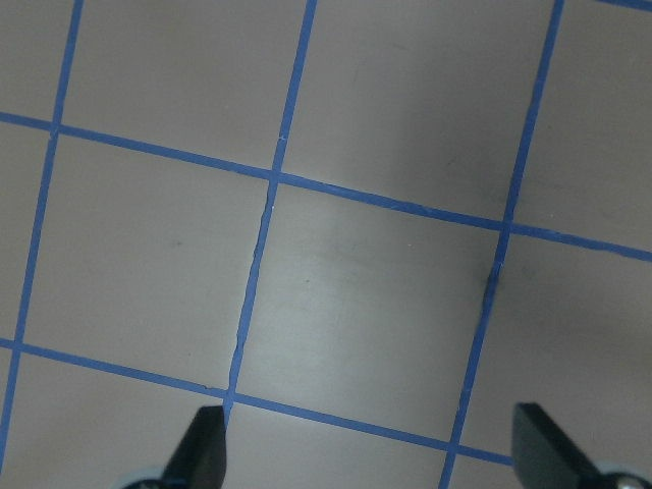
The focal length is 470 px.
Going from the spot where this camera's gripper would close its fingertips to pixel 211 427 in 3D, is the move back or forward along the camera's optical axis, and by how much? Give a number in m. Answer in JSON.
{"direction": "back", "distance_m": 0.029}

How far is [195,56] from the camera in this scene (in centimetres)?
48.3

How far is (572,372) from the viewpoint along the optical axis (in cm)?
48.5

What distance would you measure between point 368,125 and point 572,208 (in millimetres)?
222

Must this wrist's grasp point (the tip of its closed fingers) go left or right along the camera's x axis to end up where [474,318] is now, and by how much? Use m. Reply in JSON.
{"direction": "right", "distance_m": 0.136}

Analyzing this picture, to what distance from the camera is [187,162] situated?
19.27 inches

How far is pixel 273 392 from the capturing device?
19.66 inches

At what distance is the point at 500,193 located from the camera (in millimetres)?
477

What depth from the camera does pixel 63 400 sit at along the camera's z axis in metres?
0.510

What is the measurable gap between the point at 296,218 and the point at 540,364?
0.293m

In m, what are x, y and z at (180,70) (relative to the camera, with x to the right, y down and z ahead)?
(-0.154, -0.178, 0.484)

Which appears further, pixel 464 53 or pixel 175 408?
pixel 175 408

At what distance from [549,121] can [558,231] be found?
4.36 inches

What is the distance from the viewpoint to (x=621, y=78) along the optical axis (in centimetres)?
46.5

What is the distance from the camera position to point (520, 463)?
0.140 meters

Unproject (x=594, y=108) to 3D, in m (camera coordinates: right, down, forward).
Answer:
(0.263, -0.135, 0.468)

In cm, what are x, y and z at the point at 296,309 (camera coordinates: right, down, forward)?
(-3.5, 6.9, 49.3)

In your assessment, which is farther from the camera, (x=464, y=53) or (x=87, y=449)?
(x=87, y=449)

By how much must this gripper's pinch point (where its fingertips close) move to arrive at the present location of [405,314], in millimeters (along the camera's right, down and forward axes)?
(66, 15, 328)

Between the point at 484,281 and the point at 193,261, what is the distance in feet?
0.994

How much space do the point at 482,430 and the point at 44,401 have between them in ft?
1.547

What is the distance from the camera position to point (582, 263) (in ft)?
1.568

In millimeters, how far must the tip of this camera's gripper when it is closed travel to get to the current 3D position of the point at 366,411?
357

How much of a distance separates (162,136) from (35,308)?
9.12 inches
